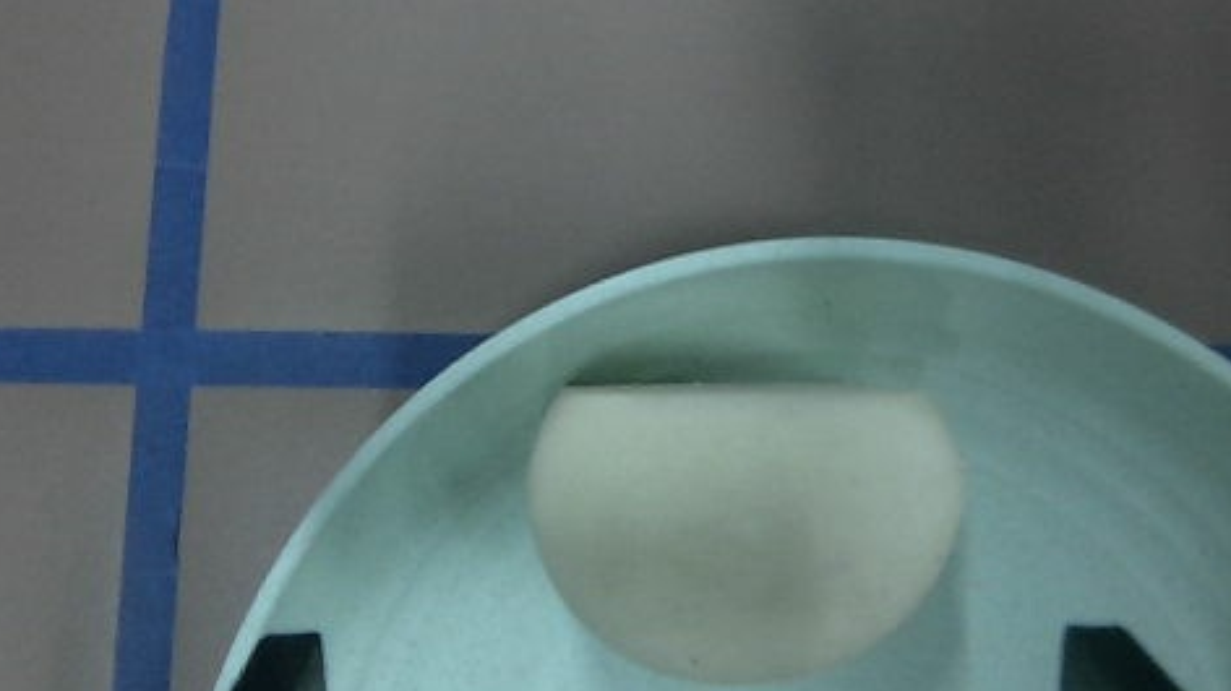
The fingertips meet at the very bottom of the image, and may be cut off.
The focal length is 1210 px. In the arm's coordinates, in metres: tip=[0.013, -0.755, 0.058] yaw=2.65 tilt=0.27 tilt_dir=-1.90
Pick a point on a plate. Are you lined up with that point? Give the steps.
Plate: at (1148, 496)
Spot straight below the gripper: (682, 646)
Gap right in the image ≈ 0.079 m
Gap up in the image ≈ 0.018 m
Image right, in the arm's axes = (cos(yaw), sin(yaw)) = (cos(2.65), sin(2.65)) = (-0.882, 0.472)
Image up, in the arm's axes = (-sin(yaw), cos(yaw)) = (-0.472, -0.882)
Move = gap right × image right + gap up × image up = 0.079 × (-0.882, 0.472) + 0.018 × (-0.472, -0.882) = (-0.078, 0.021) m
Target = tip + move = (0.013, -0.755) + (-0.078, 0.021) = (-0.065, -0.734) m
Distance to move = √((-0.078)² + 0.021²) = 0.081 m
Lined up (within 0.02 m)? 0.081 ≥ 0.02, so no
